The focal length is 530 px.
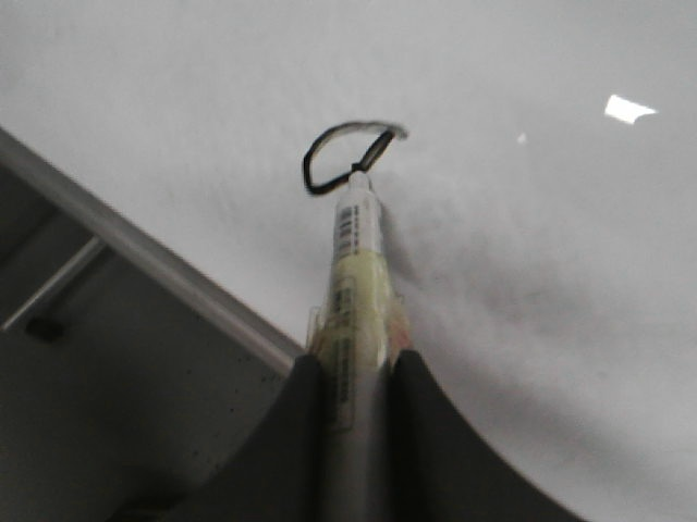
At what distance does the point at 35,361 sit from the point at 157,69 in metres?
1.109

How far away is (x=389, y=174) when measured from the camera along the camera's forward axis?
182 millimetres

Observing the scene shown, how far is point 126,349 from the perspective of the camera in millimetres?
1116

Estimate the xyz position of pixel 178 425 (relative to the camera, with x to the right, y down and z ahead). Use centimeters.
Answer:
(-34.0, 34.3, 104.4)

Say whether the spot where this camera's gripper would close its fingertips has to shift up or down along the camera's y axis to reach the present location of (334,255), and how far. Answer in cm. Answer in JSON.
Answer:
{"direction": "up", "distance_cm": 3.0}

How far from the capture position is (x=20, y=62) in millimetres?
265

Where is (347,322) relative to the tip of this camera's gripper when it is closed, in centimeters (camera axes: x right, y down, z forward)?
(-0.2, -1.6, 0.2)

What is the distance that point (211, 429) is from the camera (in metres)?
1.037

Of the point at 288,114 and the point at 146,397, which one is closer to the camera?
the point at 288,114

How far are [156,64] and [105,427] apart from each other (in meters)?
1.018

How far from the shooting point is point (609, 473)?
176 millimetres

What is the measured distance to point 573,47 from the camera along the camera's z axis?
0.143 meters

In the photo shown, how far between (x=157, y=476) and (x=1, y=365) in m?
0.420

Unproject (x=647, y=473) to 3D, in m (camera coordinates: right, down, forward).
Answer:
(0.093, 0.070, 0.169)

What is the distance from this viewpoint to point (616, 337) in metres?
0.160

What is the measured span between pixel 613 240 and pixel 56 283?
1.243 m

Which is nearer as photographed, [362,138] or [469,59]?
[469,59]

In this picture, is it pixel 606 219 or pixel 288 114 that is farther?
pixel 288 114

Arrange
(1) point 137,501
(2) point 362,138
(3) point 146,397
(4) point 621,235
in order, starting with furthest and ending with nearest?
1. (3) point 146,397
2. (1) point 137,501
3. (2) point 362,138
4. (4) point 621,235

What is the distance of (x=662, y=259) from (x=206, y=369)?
1043 millimetres

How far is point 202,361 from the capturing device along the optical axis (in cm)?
109.4

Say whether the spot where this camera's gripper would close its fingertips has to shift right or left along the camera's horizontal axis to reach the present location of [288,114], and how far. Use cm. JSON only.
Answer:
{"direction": "left", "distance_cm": 2.4}

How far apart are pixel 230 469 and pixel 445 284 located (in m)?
0.122

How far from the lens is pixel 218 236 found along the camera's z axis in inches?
9.17

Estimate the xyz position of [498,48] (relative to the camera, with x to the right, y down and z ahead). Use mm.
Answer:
(41, -57, 152)

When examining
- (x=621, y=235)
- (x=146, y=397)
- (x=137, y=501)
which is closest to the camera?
(x=621, y=235)

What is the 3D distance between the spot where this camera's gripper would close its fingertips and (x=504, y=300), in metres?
0.077
